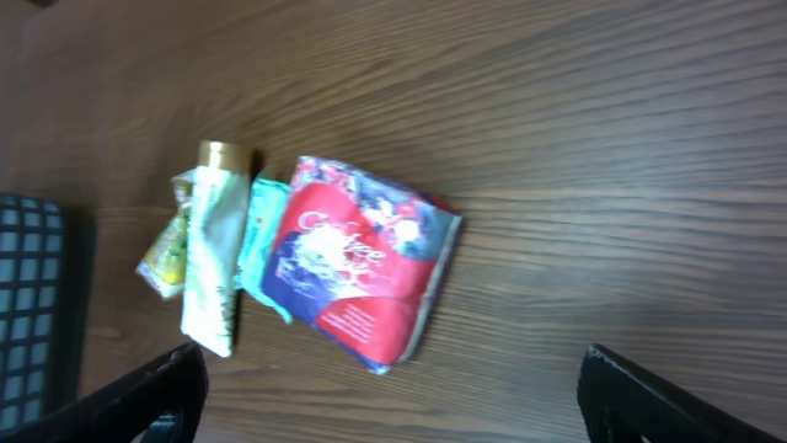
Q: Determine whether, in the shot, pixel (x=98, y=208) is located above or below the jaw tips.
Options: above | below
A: above
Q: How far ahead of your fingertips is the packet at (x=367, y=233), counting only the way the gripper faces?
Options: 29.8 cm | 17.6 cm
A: 17.6 cm
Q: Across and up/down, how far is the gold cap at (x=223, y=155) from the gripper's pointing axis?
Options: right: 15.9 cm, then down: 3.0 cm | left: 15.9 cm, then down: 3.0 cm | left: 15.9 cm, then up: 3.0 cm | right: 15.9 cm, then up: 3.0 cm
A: left: 15.9 cm, then down: 3.0 cm
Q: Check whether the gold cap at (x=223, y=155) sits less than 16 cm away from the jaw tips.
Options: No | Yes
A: No
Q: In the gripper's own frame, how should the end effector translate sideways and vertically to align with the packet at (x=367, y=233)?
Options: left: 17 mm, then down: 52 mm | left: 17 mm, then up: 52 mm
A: left: 17 mm, then down: 52 mm
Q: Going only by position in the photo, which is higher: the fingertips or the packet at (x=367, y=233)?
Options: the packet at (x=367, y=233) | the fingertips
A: the packet at (x=367, y=233)
